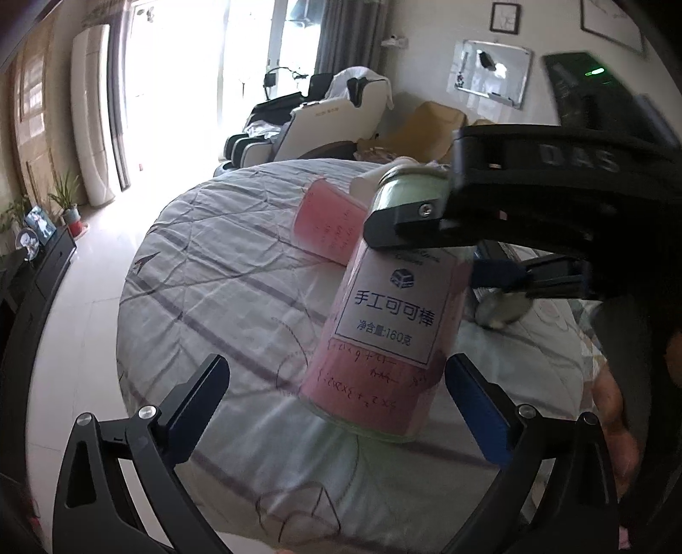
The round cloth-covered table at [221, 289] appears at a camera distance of 8in.
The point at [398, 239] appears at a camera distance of 4in.
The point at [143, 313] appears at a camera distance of 7in.
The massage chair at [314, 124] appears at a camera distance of 56in.
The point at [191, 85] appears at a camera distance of 67in.
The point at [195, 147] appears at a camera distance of 85in.
